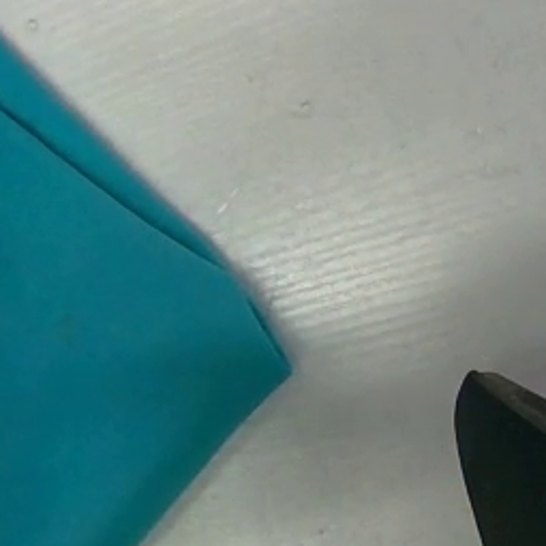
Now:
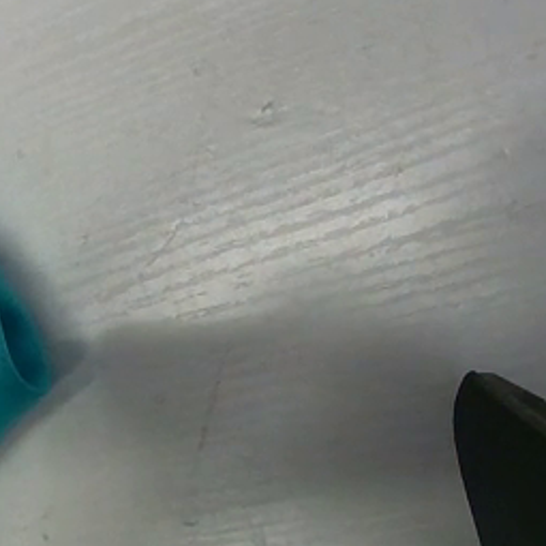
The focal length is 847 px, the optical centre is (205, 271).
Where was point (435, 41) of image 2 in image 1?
[426, 56]
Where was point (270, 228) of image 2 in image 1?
[308, 191]
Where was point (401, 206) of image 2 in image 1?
[405, 172]
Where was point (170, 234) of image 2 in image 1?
[230, 200]
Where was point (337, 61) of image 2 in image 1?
[356, 70]
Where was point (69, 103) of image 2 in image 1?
[151, 105]
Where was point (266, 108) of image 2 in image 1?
[304, 105]
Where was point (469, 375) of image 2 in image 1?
on the gripper
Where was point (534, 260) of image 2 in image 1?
[501, 206]
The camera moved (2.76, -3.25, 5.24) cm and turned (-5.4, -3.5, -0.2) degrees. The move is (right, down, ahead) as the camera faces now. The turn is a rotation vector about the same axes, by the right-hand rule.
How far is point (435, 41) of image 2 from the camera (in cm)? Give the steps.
In image 1: (426, 56)
Lens distortion: small
With the camera's turn undone = (426, 56) rotated by (5.4, 3.5, 0.2) degrees = (491, -35)
Shift in y = -35 - 41 = -76 px
Pixels from centre = -35 - 271 = -306 px
Depth = (focal length * move down - pixels from centre * move ahead) / shift = (847 * (-3.25) - (-306) * 5.24) / (-76) = (-2752.75 - (-1603.44)) / (-76) = -1149.31 / (-76) = 15.1 cm
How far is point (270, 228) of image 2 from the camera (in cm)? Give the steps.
In image 1: (308, 191)
Lens distortion: small
With the camera's turn undone = (308, 191) rotated by (5.4, 3.5, 0.2) degrees = (363, 109)
Shift in y = 109 - 228 = -119 px
Pixels from centre = 109 - 271 = -162 px
Depth = (focal length * move down - pixels from centre * move ahead) / shift = (847 * (-3.25) - (-162) * 5.24) / (-119) = (-2752.75 - (-848.88)) / (-119) = -1903.87 / (-119) = 16.0 cm
